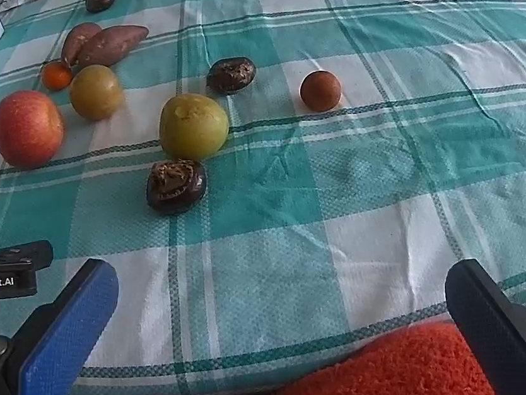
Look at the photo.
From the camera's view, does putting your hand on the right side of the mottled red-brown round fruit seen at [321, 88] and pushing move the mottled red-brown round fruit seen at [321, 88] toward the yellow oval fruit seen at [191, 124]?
Yes.

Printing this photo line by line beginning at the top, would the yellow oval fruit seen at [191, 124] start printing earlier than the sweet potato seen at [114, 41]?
No.

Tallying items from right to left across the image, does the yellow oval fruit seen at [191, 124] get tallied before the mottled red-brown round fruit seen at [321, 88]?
No.

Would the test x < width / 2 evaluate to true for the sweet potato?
Yes.

